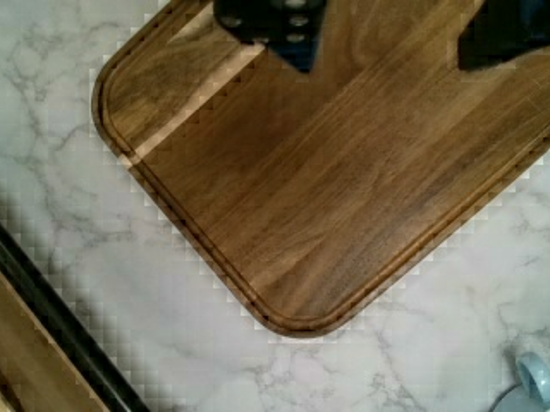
- line length the walnut cutting board @ [358, 172] to the spot at pixel [519, 332]: 187 mm.
- the walnut cutting board @ [358, 172] depth (from camera): 448 mm.
- the spot at pixel [275, 157] camera depth: 458 mm.
- depth reading for the spot at pixel [519, 332]: 437 mm.
